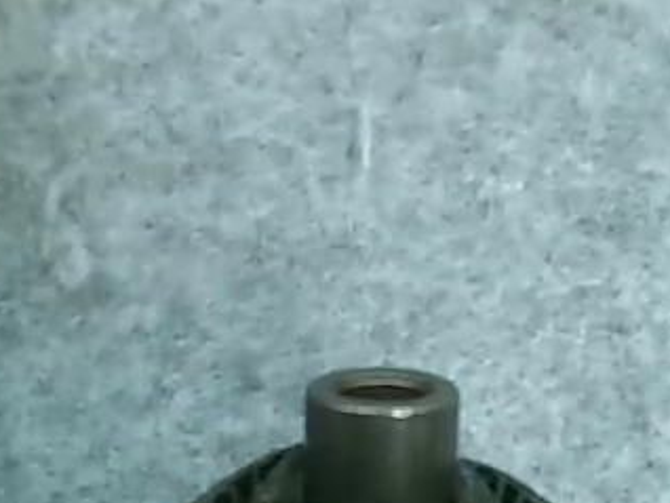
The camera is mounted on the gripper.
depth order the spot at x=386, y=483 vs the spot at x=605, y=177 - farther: The spot at x=605, y=177.
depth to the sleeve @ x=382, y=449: 10.8 centimeters.
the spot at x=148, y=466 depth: 16.1 centimeters.
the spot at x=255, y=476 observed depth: 11.8 centimeters.
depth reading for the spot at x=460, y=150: 16.3 centimeters.
